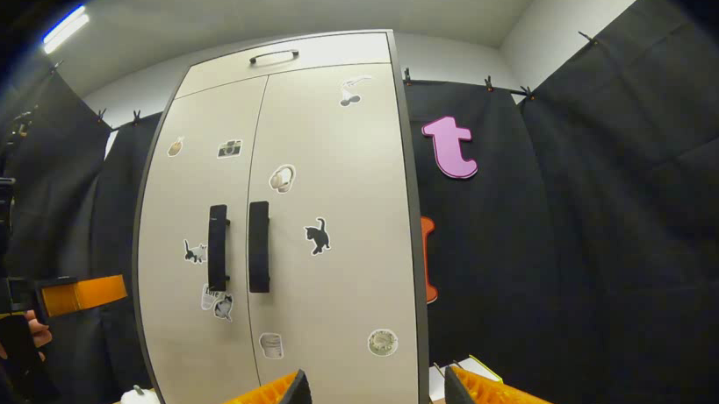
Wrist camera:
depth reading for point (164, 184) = 18.0 inches
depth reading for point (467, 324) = 30.8 inches
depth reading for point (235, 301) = 15.3 inches
